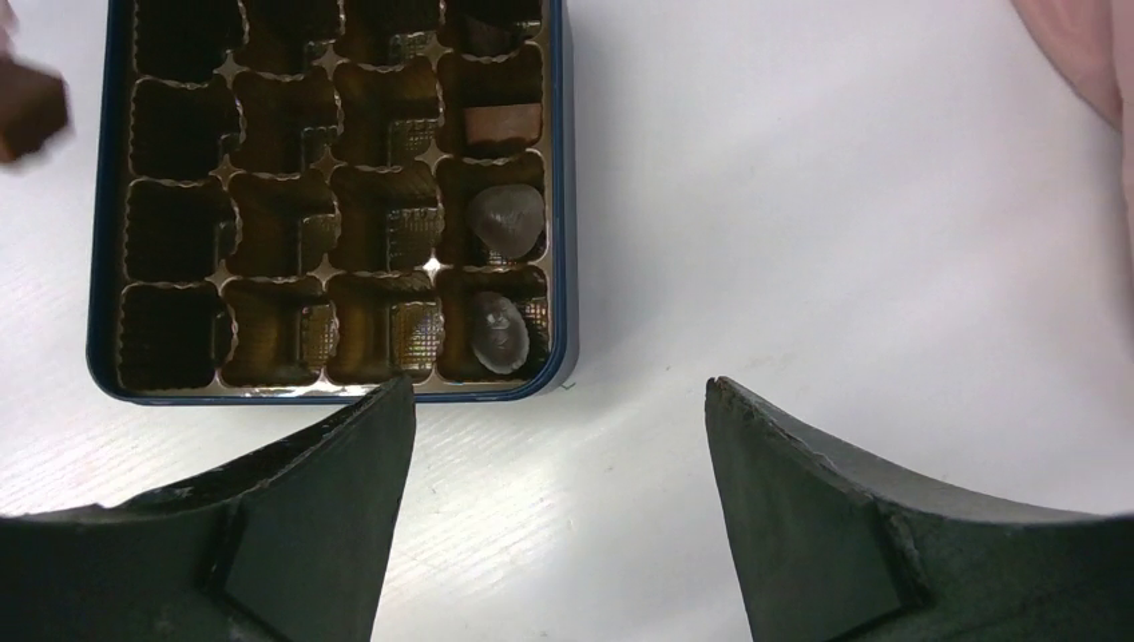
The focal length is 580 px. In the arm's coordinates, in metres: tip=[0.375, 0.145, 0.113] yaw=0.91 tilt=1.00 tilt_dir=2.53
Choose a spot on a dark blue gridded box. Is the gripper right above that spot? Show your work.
Dark blue gridded box: at (317, 121)
Spot straight below the gripper: (579, 388)
Error right in the image ≈ -0.120 m
Error up in the image ≈ 0.123 m
Image right, in the arm's axes = (cos(yaw), sin(yaw)) = (cos(0.91), sin(0.91)) = (0.614, 0.790)
Image up, in the arm's axes = (-sin(yaw), cos(yaw)) = (-0.790, 0.614)
Move = error right × image right + error up × image up = -0.120 × (0.614, 0.790) + 0.123 × (-0.790, 0.614) = (-0.171, -0.019) m
New position = tip + move = (0.375, 0.145) + (-0.171, -0.019) = (0.204, 0.126) m
Length of the move = √((-0.171)² + (-0.019)²) = 0.172 m
Lined up (within 0.02 m)? 0.172 ≥ 0.02, so no
